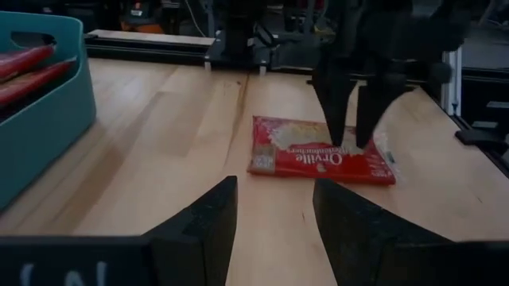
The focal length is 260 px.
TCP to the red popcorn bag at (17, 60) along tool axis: 19.4 cm
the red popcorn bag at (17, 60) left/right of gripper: left
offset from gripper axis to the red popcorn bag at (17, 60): 27.0 cm left, then 4.7 cm up
